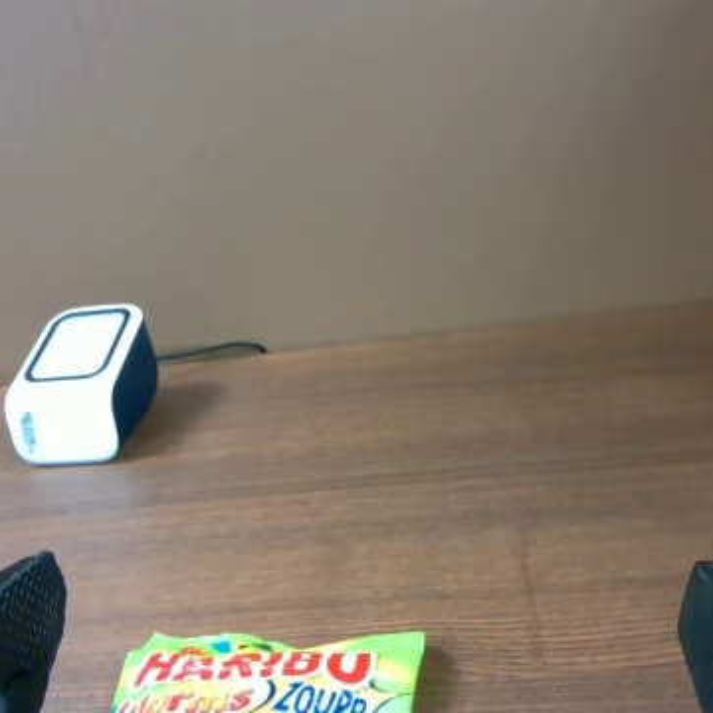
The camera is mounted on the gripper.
Horizontal alignment with the white barcode scanner at (86,385) requires moving which way, left or right? Answer in JSON.
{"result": "left"}
How far does the arm still need to advance before the fingertips are even with the white barcode scanner at (86,385) in centimeters? Answer in JSON.
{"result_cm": 35.5}
